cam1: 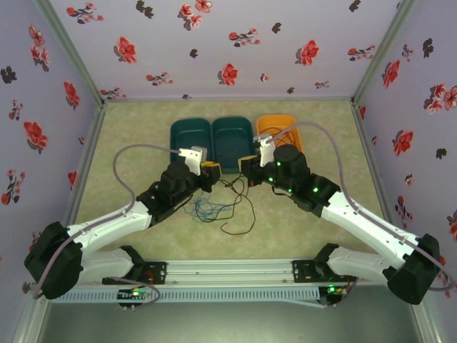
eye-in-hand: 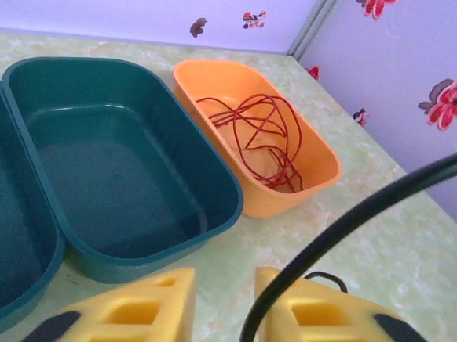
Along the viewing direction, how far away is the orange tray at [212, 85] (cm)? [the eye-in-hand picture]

47.6

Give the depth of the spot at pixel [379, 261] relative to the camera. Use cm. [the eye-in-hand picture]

41.2

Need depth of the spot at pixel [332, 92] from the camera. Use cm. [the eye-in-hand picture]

77.4

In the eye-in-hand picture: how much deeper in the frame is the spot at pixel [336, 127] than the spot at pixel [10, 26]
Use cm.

17.6

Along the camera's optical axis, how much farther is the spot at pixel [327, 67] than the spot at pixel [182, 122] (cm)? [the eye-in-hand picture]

42.8

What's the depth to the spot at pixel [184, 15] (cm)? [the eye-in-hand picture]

57.7

